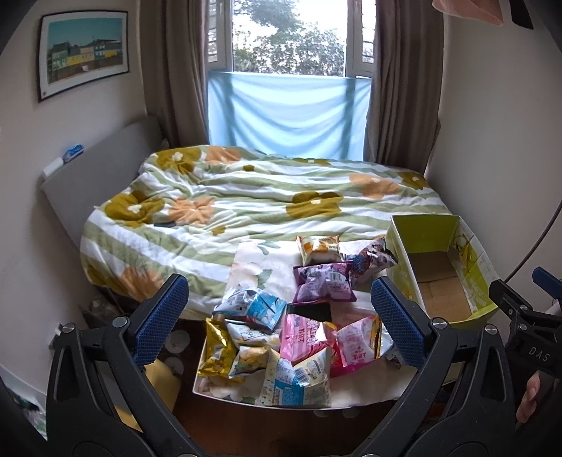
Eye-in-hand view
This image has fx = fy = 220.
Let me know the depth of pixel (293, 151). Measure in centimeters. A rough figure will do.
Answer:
Somewhere near 170 centimeters.
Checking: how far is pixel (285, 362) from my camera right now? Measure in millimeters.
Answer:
The depth is 304 millimeters.
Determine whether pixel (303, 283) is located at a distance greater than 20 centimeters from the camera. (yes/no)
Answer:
yes
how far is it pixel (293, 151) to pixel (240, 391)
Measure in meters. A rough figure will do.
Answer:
~1.65 meters
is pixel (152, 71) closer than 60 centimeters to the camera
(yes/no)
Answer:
no
